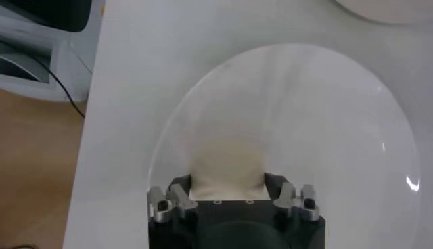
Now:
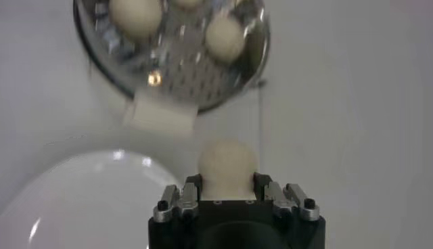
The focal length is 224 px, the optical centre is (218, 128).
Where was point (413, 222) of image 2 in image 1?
out of view
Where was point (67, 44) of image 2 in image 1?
out of view
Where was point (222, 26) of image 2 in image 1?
out of view
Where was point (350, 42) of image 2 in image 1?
out of view
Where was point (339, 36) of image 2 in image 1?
out of view
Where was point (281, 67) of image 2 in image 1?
out of view
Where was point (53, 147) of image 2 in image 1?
[225, 33]
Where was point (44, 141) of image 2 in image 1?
[215, 22]
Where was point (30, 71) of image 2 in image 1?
out of view
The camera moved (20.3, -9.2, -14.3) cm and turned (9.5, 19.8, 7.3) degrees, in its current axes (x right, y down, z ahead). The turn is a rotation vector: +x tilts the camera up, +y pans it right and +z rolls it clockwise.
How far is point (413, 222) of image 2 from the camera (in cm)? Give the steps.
Match in image 1: out of view, so can't triangulate
Depth by eye ≈ 91.9 cm
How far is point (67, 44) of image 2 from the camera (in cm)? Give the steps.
Match in image 1: out of view, so can't triangulate
Depth by eye ≈ 42.9 cm
